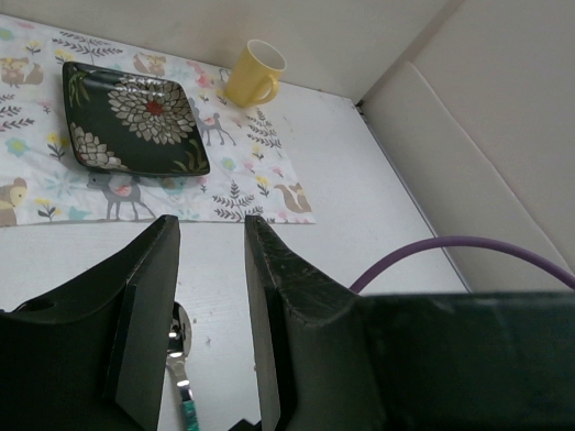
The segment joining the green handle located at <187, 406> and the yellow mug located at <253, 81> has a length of 51.1 cm.
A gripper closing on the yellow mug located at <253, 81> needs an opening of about 8.3 cm.
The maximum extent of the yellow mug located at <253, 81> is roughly 12.2 cm.
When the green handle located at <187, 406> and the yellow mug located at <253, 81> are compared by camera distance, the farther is the yellow mug.
